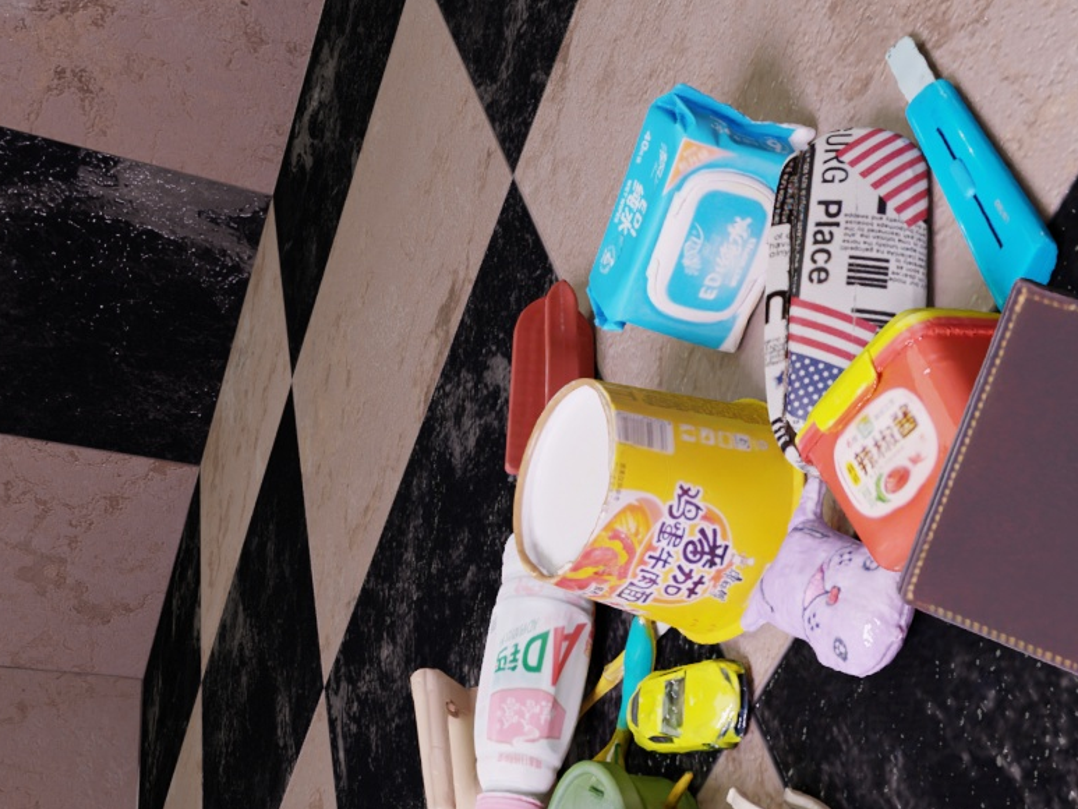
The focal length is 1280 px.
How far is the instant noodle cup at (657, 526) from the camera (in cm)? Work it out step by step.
Edges: (527, 442), (782, 542)
True span ≈ 14.6 cm
Apparent span = √((782 − 527)² + (542 − 442)²) = 274 px
Distance = focal length × true span / apparent span = 1280 × 14.6 / 274 = 68.2 cm
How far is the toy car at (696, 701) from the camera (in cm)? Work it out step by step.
Edges: (627, 704), (751, 704)
True span ≈ 6.8 cm
Apparent span = 751 − 627 = 124 px
Distance = focal length × true span / apparent span = 1280 × 6.8 / 124 = 70.2 cm
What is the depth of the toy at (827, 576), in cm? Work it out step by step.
Edges: (818, 478), (745, 631)
True span ≈ 7.8 cm
Apparent span = √((818 − 745)² + (631 − 478)²) = 170 px
Distance = focal length × true span / apparent span = 1280 × 7.8 / 170 = 58.7 cm
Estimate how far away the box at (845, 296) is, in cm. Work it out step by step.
Edges: (819, 137), (808, 471)
True span ≈ 15.7 cm
Apparent span = √((819 − 808)² + (471 − 137)²) = 334 px
Distance = focal length × true span / apparent span = 1280 × 15.7 / 334 = 60.2 cm
